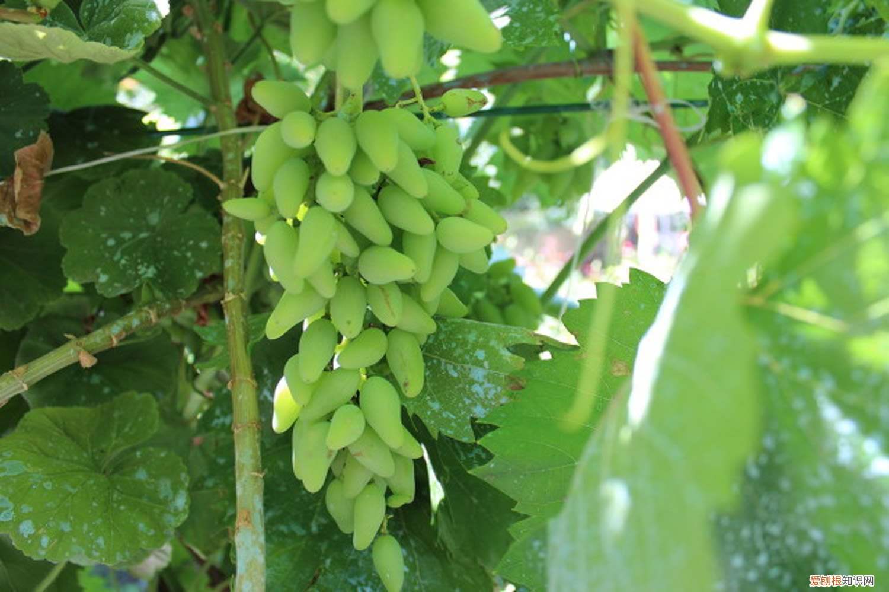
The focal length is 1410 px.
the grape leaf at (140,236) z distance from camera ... 0.862 meters
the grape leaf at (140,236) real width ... 0.095 meters
